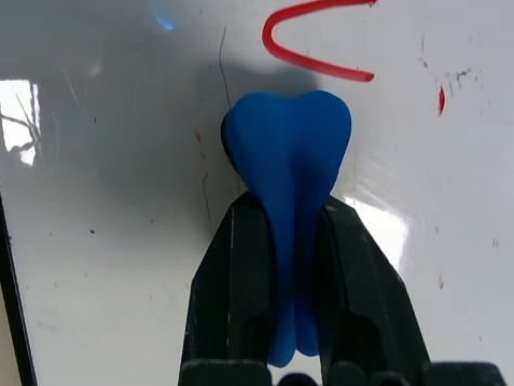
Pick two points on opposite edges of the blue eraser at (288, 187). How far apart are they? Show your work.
True span ≈ 6.7 cm
Edge pixels: (285, 96), (294, 351)
Apparent span = √((294 - 285)² + (351 - 96)²) = 255 px
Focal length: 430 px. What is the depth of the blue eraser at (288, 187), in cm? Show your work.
Depth = focal length × true span / apparent span = 430 × 6.7 / 255 = 11.3 cm
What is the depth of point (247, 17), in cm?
12.2
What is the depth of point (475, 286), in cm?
15.4
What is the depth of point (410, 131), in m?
0.136
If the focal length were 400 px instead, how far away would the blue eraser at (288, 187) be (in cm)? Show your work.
Depth = focal length × true span / apparent span = 400 × 6.7 / 255 = 10.5 cm
